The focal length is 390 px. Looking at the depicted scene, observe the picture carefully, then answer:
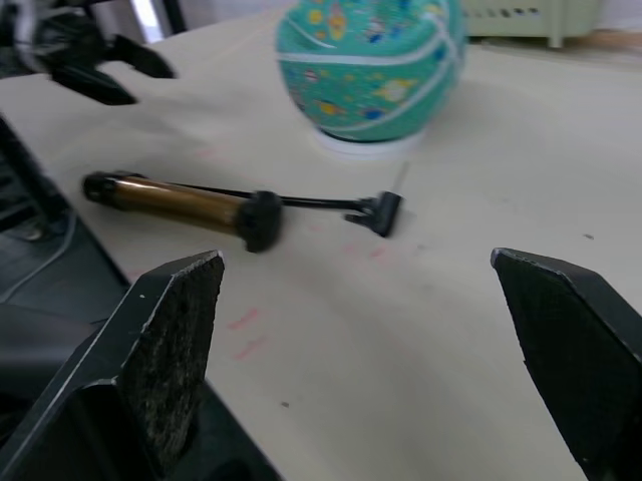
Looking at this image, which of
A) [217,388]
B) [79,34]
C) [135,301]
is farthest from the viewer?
[79,34]

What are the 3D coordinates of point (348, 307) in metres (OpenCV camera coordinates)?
(0.017, 0.045, 0.241)

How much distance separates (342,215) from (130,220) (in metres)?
0.181

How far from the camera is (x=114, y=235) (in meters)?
0.320

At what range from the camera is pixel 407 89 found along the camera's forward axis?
0.979 ft

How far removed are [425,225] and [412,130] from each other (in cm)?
10.1

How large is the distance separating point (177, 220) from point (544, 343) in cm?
29.3

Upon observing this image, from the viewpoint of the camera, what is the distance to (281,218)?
288 millimetres

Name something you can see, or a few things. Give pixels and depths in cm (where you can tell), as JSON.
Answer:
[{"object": "ball", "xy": [372, 65], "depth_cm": 28.6}, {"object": "needle fitting", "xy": [380, 213]}, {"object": "pump", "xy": [190, 202], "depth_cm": 29.6}]

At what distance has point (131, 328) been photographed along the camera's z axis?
0.061 metres

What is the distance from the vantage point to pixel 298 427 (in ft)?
0.623

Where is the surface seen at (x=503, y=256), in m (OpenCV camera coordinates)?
(0.044, 0.005, 0.093)

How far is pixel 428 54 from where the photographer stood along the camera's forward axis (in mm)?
287

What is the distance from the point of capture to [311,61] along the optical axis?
0.306m

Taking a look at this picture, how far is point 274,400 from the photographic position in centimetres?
20.1

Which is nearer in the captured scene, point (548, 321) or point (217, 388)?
point (548, 321)

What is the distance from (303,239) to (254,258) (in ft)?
0.126

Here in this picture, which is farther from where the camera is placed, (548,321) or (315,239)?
(315,239)
